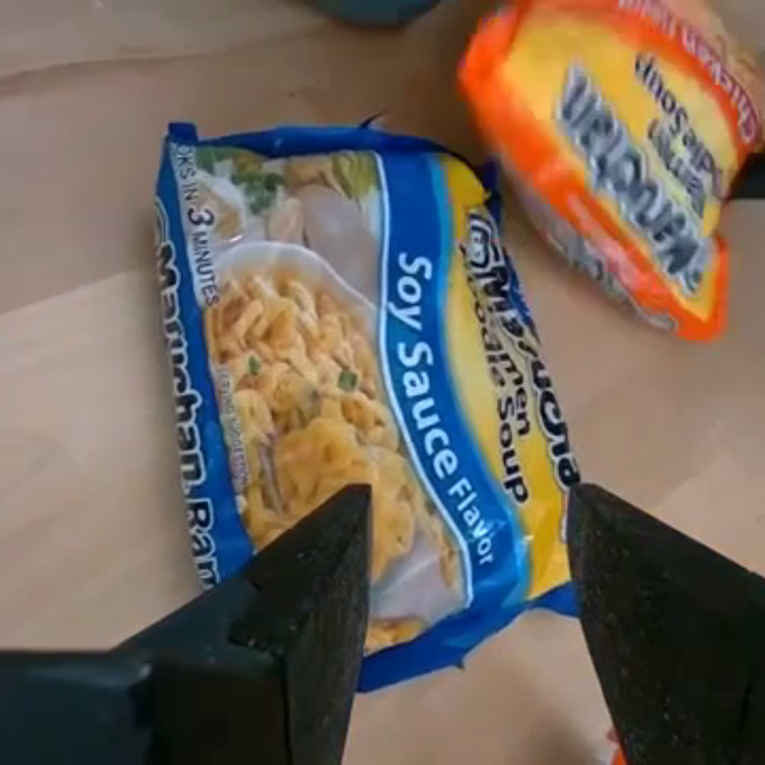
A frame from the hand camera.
(1) find the forward offset of the blue soy-sauce packet at pixel (353, 404) from the fingertips along the approach axis
Use centimetres. Return JSON.
Solution: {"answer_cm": 5}
(2) Looking at the image, how far left or right of the fingertips is the blue soy-sauce packet at pixel (353, 404), in centimetres? Return JSON. Use signs: + is right.
Solution: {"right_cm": -2}
